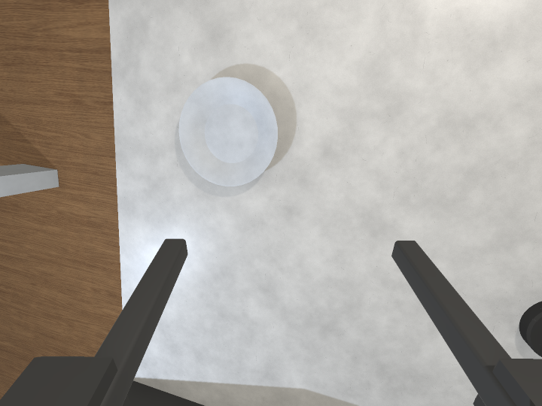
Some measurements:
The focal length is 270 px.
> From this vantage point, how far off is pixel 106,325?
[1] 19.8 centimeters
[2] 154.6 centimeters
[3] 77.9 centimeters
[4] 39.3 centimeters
2
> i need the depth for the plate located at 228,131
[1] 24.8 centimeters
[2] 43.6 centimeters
2
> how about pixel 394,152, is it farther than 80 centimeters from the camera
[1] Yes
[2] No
2
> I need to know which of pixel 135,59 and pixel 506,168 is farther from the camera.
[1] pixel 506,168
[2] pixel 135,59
2
